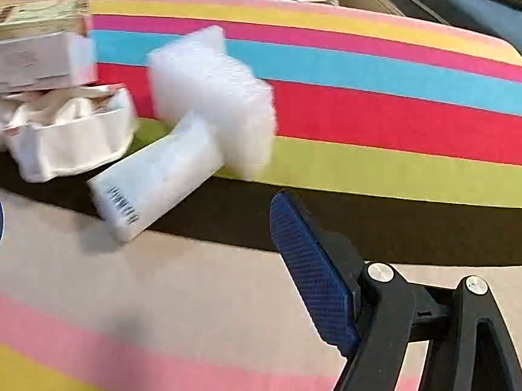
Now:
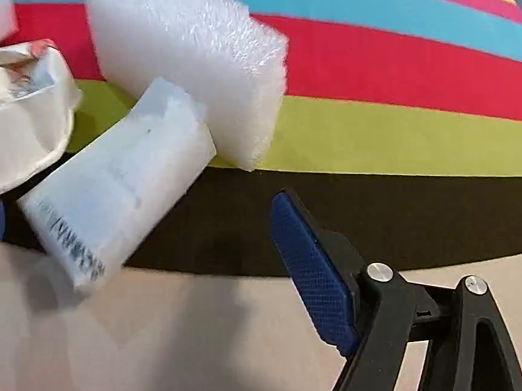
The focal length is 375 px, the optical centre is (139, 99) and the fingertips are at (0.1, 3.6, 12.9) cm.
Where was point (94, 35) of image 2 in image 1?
[152, 88]
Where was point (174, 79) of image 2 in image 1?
[199, 111]
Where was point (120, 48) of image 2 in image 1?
[168, 96]
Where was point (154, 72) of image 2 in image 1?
[188, 108]
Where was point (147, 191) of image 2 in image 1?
[172, 174]
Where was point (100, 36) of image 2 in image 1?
[155, 88]
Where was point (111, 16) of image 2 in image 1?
[165, 75]
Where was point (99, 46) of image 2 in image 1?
[154, 95]
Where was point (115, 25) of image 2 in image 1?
[166, 81]
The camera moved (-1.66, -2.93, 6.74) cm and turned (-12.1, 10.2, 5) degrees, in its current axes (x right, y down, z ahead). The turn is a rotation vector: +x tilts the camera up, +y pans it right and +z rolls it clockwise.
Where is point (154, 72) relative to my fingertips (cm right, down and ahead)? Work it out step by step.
Match in image 1: (188, 108)
Lens distortion: small
Corrected for the turn = (188, 108) rotated by (12.1, -10.2, -5) degrees = (118, 27)
Shift in y = 27 - 72 = -45 px
Pixels from centre = 27 - 99 = -72 px
Depth = (focal length × move down - pixels from centre × move ahead) / shift = (375 × (-2.93) - (-72) × 6.74) / (-45) = (-1098.75 - (-485.28)) / (-45) = -613.47 / (-45) = 13.6 cm
Right of the camera = (x - centre x) × depth / focal length = (154 - 139) × 13.6 / 375 = 0.5 cm
Down from the camera = (y - centre y) × depth / focal length = (72 - 99) × 13.6 / 375 = -1.0 cm
Offset = (right, down, depth) - fingertips = (0.5, -1.0, 13.6) - (0.1, 3.6, 12.9) = (0.4, -4.6, 0.7) cm
Would the fingertips close on that exact spot? no
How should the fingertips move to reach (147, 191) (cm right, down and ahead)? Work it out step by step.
Match in image 1: (172, 174)
Lens distortion: small
Corrected for the turn = (172, 174) rotated by (12.1, -10.2, -5) degrees = (108, 94)
Shift in y = 94 - 191 = -97 px
Pixels from centre = 94 - 99 = -5 px
Depth = (focal length × move down - pixels from centre × move ahead) / shift = (375 × (-2.93) - (-5) × 6.74) / (-97) = (-1098.75 - (-33.7)) / (-97) = -1065.05 / (-97) = 11.0 cm
Right of the camera = (x - centre x) × depth / focal length = (147 - 139) × 11.0 / 375 = 0.2 cm
Down from the camera = (y - centre y) × depth / focal length = (191 - 99) × 11.0 / 375 = 2.7 cm
Offset = (right, down, depth) - fingertips = (0.2, 2.7, 11.0) - (0.1, 3.6, 12.9) = (0.1, -0.9, -1.9) cm
Would the fingertips close on that exact spot? maybe
